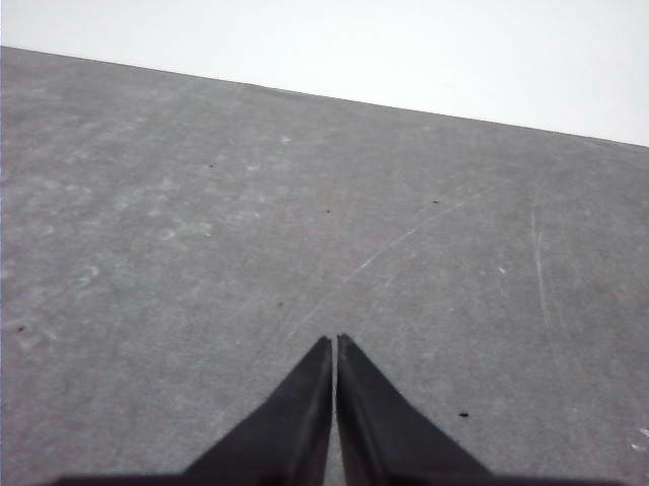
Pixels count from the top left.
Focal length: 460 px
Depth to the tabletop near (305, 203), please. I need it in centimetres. 41.8 centimetres
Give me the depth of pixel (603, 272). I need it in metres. 0.383 metres
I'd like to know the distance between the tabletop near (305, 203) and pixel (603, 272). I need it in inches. 10.2 inches
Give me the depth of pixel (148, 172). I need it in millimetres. 429 millimetres
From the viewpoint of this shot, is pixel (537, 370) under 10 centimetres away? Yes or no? No
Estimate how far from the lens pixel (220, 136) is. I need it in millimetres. 522 millimetres
